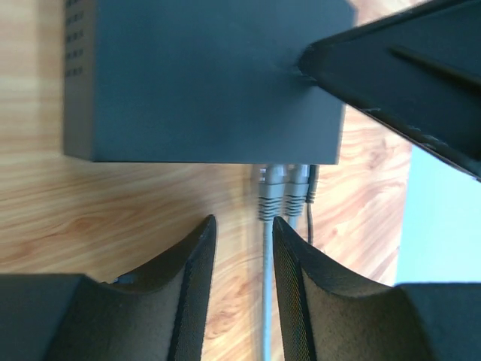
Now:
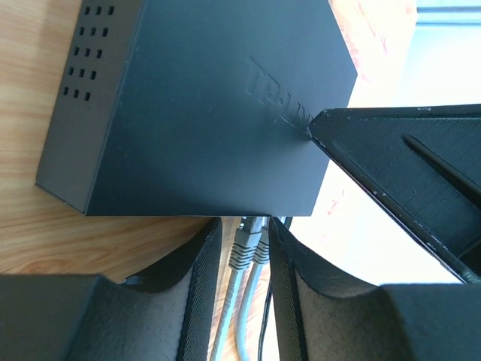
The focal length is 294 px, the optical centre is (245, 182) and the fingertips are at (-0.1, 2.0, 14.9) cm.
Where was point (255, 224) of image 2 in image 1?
[274, 176]
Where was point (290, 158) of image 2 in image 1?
[295, 106]
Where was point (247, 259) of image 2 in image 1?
[274, 210]
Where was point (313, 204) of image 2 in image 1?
[334, 152]
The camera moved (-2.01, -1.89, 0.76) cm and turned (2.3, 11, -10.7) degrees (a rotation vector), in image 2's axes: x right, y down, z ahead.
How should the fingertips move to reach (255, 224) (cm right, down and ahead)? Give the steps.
Match in image 1: (274, 176)
Lens distortion: small
Corrected for the turn = (274, 176) rotated by (-2.3, -11, 10.7) degrees = (217, 188)
Parallax in x = 217 − 255 = -38 px
Pixels from centre = 217 − 245 = -28 px
Depth = (focal length × move right − pixels from centre × move ahead) / parallax = (294 × (-2.01) − (-28) × 0.76) / (-38) = (-590.94 − (-21.28)) / (-38) = -569.66 / (-38) = 15.0 cm
Right of the camera = (x − centre x) × depth / focal length = (255 − 245) × 15.0 / 294 = 0.5 cm
Down from the camera = (y − centre y) × depth / focal length = (224 − 182) × 15.0 / 294 = 2.1 cm
From the fingertips = (right, down, depth) − fingertips = (0.5, 2.1, 15.0) − (-0.1, 2.0, 14.9) = (0.6, 0.1, 0.1) cm
Between the fingers? yes
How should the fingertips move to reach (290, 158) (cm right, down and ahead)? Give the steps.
Match in image 1: (295, 106)
Lens distortion: small
Corrected for the turn = (295, 106) rotated by (-2.3, -11, 10.7) degrees = (250, 125)
Parallax in x = 250 − 290 = -40 px
Pixels from centre = 250 − 245 = 5 px
Depth = (focal length × move right − pixels from centre × move ahead) / parallax = (294 × (-2.01) − 5 × 0.76) / (-40) = (-590.94 − 3.8) / (-40) = -594.74 / (-40) = 14.9 cm
Right of the camera = (x − centre x) × depth / focal length = (290 − 245) × 14.9 / 294 = 2.3 cm
Down from the camera = (y − centre y) × depth / focal length = (158 − 182) × 14.9 / 294 = -1.2 cm
From the fingertips = (right, down, depth) − fingertips = (2.3, -1.2, 14.9) − (-0.1, 2.0, 14.9) = (2.4, -3.2, 0.0) cm
Between the fingers? no
